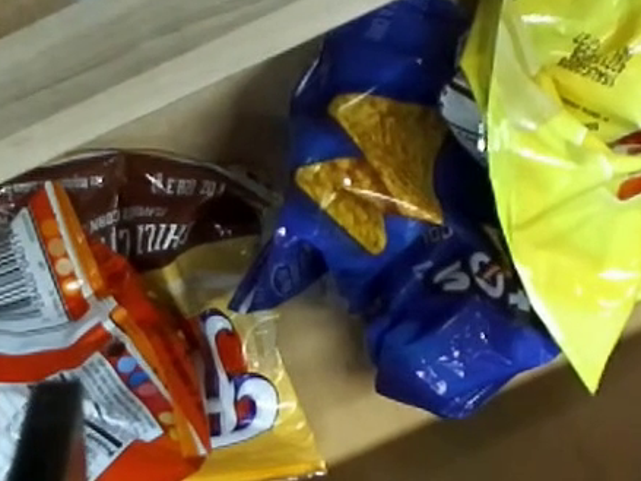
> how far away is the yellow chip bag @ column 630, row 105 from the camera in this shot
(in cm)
30.4 centimeters
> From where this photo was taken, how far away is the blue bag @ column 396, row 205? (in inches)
12.1 inches
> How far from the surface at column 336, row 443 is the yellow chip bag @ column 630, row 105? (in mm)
158 millimeters
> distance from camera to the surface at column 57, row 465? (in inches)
5.0 inches
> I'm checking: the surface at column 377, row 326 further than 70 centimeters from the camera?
No
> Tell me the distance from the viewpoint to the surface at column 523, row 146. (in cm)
29.6 centimeters
